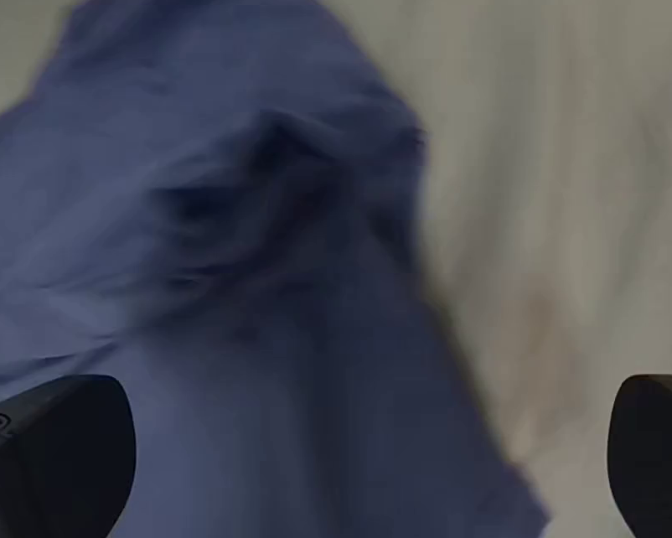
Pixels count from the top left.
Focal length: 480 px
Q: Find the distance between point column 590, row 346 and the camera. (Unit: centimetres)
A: The range from the camera to point column 590, row 346 is 13.6 centimetres.
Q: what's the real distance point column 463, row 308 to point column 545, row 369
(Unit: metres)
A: A string stretched from point column 463, row 308 to point column 545, row 369 would measure 0.033 metres.
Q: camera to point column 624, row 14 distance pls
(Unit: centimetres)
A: Seen from the camera, point column 624, row 14 lies at a depth of 15.7 centimetres.
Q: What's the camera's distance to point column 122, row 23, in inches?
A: The z-distance from the camera to point column 122, row 23 is 9.7 inches.
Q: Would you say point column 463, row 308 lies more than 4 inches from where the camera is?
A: yes
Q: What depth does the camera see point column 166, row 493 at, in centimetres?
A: The estimated depth of point column 166, row 493 from the camera is 19.2 centimetres.
